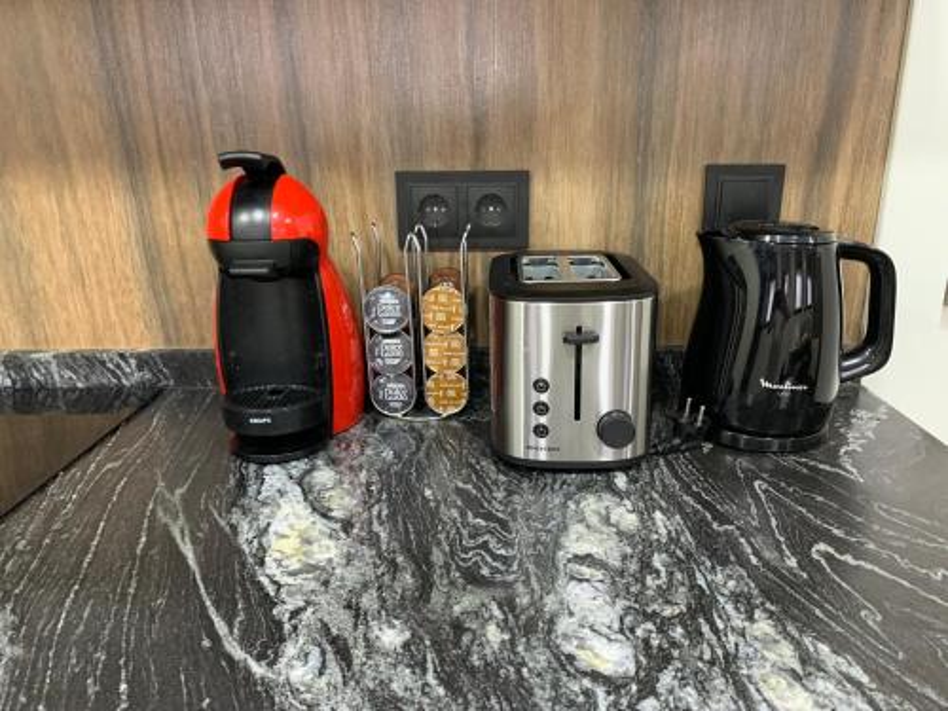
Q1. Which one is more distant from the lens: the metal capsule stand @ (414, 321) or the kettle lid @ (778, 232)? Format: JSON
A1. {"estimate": "metal capsule stand"}

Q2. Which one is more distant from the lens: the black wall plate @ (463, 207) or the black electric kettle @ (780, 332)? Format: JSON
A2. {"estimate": "black wall plate"}

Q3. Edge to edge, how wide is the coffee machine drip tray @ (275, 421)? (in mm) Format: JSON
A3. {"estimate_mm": 107}

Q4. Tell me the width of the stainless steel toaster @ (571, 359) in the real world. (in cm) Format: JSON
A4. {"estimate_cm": 15.3}

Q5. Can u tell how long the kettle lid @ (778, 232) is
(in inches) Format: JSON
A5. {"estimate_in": 4.3}

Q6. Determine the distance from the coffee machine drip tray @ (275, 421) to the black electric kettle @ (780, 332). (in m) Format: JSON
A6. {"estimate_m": 0.511}

